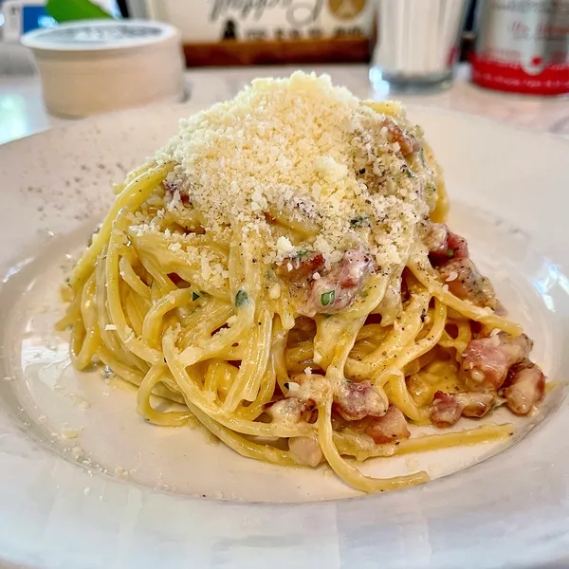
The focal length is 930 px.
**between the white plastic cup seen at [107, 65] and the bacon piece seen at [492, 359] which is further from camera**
white plastic cup

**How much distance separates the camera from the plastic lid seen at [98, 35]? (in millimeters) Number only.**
521

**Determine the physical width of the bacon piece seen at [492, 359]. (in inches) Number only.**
0.7

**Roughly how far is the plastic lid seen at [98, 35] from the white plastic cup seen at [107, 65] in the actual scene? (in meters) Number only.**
0.032

